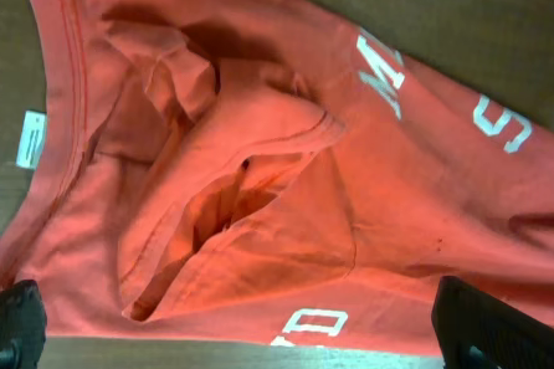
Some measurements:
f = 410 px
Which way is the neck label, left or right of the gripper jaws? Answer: Left
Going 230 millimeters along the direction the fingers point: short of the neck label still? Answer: No
